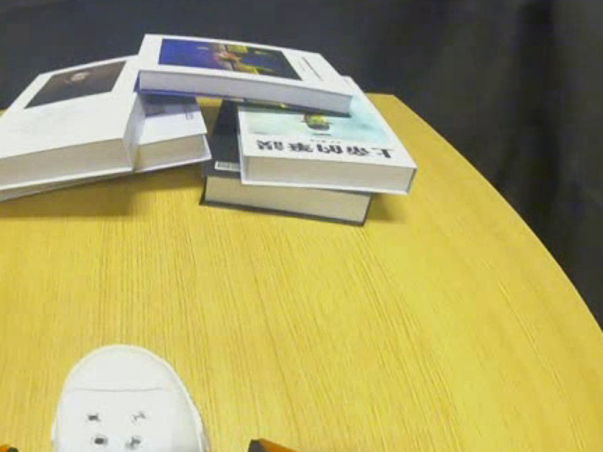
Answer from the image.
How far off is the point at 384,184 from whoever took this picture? Maybe 41.2 centimeters.
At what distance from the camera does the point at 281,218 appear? It's 42.0 centimeters away.
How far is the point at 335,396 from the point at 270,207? Straight line: 20.9 centimeters.
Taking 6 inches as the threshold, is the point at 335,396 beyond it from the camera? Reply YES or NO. YES
